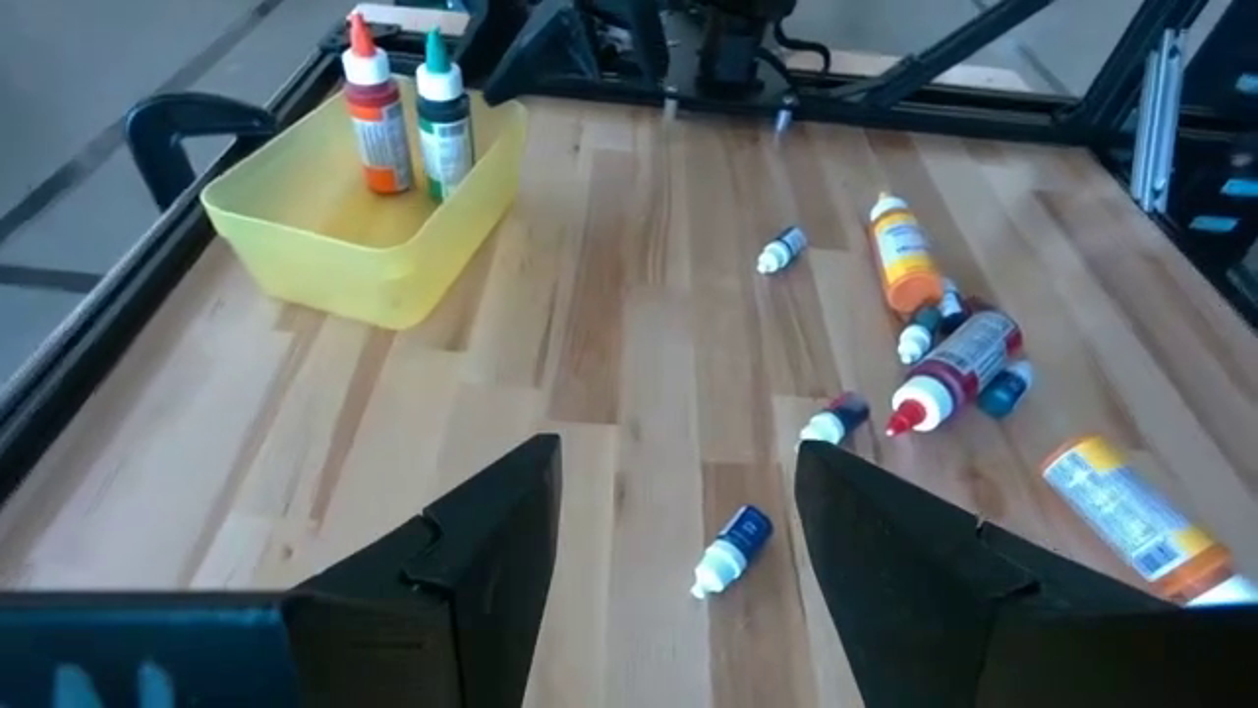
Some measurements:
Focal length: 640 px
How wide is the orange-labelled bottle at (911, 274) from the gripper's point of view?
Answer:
3.4 cm
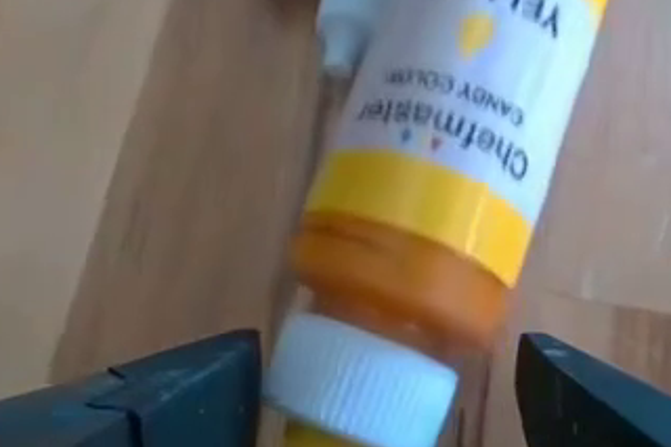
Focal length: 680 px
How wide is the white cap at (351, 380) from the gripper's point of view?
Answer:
1.4 cm
